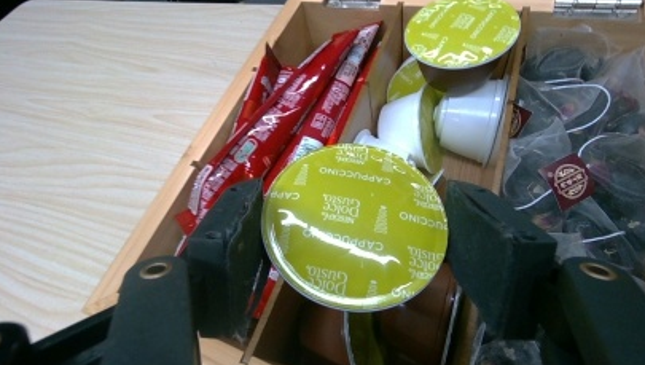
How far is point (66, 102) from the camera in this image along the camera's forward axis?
0.36 m

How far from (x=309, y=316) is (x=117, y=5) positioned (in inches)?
19.24

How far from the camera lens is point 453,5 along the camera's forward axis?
0.582 feet

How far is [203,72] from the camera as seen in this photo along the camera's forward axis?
33.9 centimetres

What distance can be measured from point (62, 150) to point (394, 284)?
0.36 meters

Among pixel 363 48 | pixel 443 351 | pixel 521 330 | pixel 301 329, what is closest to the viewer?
pixel 521 330

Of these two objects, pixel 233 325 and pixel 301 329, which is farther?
pixel 301 329

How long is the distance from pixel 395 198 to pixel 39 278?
0.28 meters

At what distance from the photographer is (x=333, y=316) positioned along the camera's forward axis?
0.14 meters

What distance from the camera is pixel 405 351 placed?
141 millimetres

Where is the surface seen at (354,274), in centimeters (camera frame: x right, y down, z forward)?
(0.8, 2.3, 8.5)

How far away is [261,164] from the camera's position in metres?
0.17

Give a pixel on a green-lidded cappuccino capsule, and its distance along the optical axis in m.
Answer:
(354,227), 0.090 m

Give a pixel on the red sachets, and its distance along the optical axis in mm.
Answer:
(306, 110), 182 mm

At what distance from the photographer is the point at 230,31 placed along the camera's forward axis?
36.7 cm

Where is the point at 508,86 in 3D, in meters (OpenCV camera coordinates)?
(0.091, -0.047, 0.168)

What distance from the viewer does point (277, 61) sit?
0.21 meters

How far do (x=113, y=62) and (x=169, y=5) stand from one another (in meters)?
0.10

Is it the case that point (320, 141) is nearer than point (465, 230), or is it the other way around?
point (465, 230)
